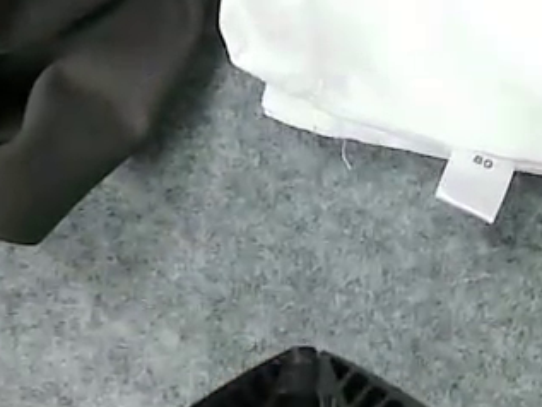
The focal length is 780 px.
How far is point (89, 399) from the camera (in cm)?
20.6
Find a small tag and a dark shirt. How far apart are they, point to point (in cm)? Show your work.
Small tag: at (476, 185), depth: about 18.6 cm
Dark shirt: at (4, 70), depth: about 17.5 cm
Gap across the image: about 11.1 cm
Depth gap = 18.6 - 17.5 = 1.1 cm
Distance = sqrt(gap across the image^2 + depth gap^2) = sqrt(11.1^2 + 1.1^2) = 11.2 cm
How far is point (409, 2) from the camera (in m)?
0.18
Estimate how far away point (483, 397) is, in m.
0.20
